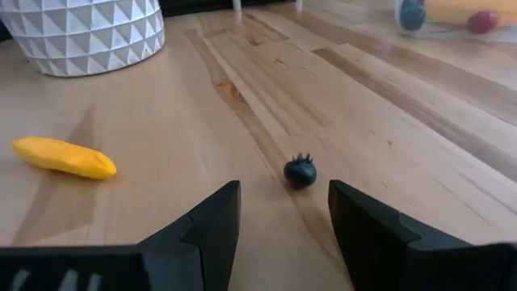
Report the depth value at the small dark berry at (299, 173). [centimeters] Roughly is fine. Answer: Roughly 11 cm.
